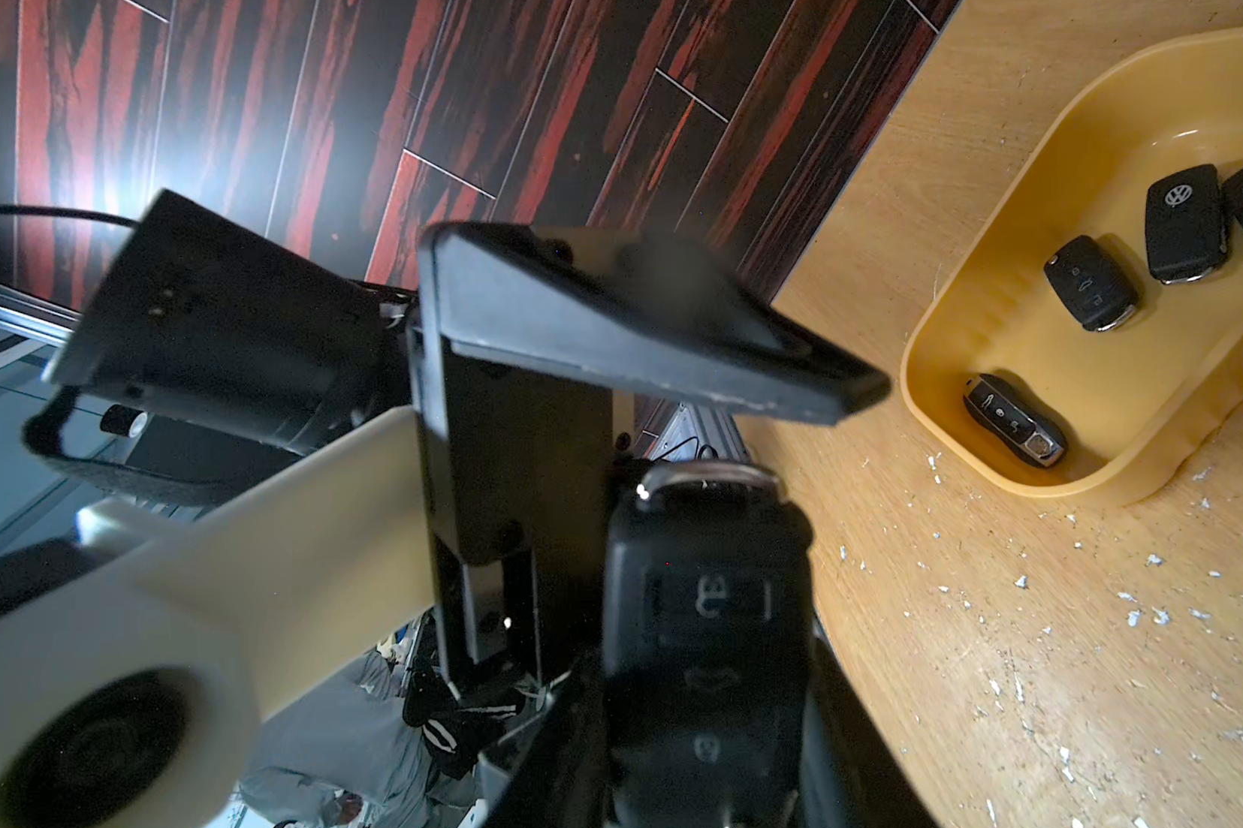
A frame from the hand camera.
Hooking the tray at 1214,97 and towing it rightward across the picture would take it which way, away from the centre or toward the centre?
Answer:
away from the centre
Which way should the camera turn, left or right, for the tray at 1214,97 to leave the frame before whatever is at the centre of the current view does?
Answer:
left
